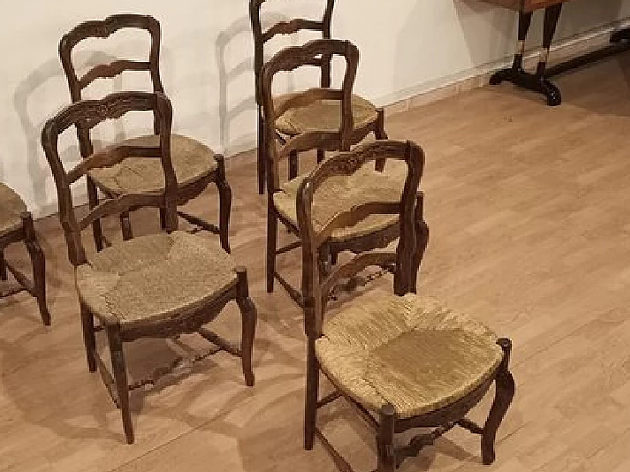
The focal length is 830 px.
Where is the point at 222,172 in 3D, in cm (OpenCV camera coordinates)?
(-33, -23, 292)

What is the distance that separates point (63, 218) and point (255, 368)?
2.64ft

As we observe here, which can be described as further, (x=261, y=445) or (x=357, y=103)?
(x=357, y=103)

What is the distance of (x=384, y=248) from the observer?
11.0 ft

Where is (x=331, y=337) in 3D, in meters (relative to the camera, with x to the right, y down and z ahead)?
(0.04, 0.27, 2.19)

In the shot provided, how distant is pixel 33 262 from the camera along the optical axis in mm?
2694

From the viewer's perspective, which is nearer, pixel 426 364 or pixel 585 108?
pixel 426 364

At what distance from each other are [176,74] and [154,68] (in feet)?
1.36

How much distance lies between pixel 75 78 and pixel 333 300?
124cm

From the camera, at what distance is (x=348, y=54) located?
285 centimetres

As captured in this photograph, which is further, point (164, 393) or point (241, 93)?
point (241, 93)

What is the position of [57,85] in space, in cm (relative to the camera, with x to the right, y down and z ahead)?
(-102, -60, 321)

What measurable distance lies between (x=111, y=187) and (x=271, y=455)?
3.65 feet

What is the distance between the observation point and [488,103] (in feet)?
15.2

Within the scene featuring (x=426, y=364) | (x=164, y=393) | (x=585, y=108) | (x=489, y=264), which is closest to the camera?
(x=426, y=364)

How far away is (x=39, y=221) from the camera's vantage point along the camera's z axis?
3417 mm

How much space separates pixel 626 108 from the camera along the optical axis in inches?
180

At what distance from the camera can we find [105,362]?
2705 mm

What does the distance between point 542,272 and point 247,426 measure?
4.49ft

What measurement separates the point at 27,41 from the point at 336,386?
73.6 inches

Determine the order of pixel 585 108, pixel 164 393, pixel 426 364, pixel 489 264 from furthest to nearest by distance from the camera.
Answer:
pixel 585 108 > pixel 489 264 > pixel 164 393 > pixel 426 364

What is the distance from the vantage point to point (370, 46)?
4.26 m

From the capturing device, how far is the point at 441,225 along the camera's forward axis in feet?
11.5
